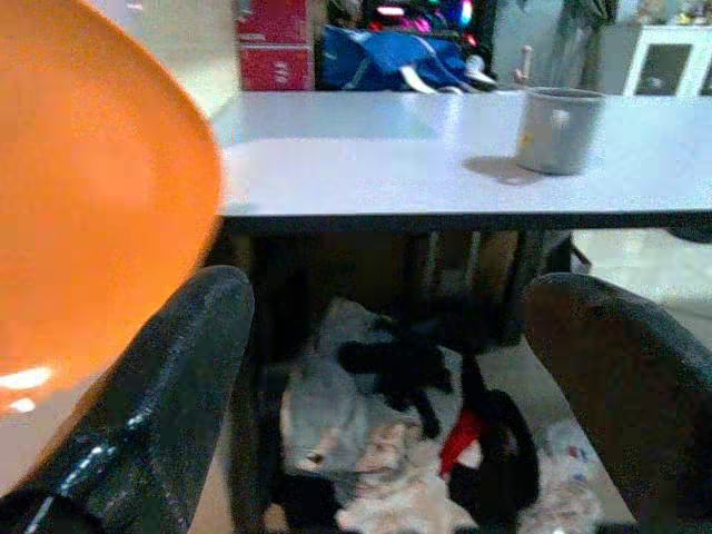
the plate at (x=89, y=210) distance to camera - 25.3 centimetres.
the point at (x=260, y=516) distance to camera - 63.9 centimetres.
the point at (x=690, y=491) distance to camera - 6.1 centimetres.
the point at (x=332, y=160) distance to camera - 49.0 centimetres.
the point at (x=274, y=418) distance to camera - 72.4 centimetres.
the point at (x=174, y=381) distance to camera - 6.3 centimetres.
